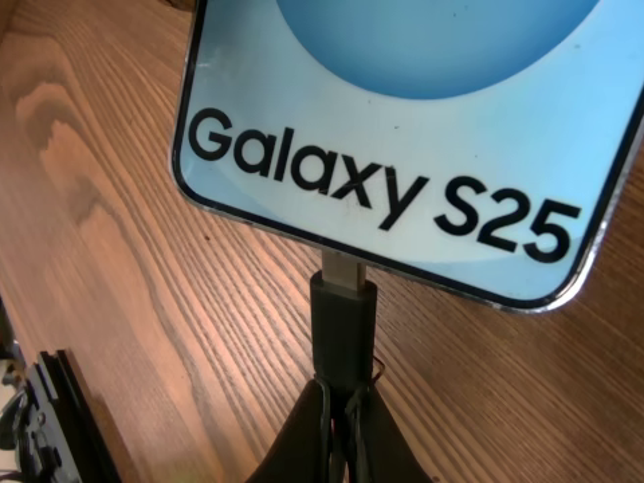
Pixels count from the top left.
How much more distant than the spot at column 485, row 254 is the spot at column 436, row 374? Approximately 0.140 metres
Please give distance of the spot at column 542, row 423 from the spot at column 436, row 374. Approximately 0.048 metres
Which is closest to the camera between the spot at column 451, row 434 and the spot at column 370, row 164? The spot at column 370, row 164
